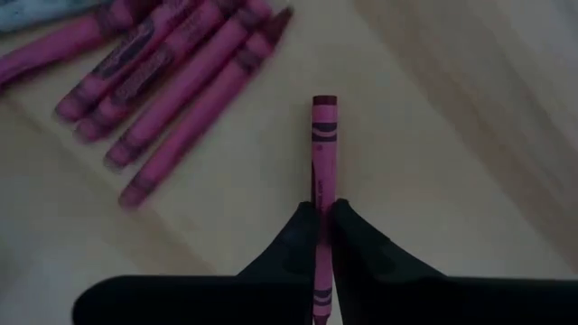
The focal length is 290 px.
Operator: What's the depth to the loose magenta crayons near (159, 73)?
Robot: Roughly 9.6 centimeters from the viewpoint.
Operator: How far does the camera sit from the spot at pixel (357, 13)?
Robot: I'd estimate 9.4 centimeters.
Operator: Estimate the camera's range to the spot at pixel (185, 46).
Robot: The camera is 9.4 centimeters from the spot at pixel (185, 46).
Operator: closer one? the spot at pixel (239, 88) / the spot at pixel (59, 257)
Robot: The spot at pixel (239, 88), it seems.
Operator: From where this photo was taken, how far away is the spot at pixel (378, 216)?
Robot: About 11.0 centimeters from the camera.
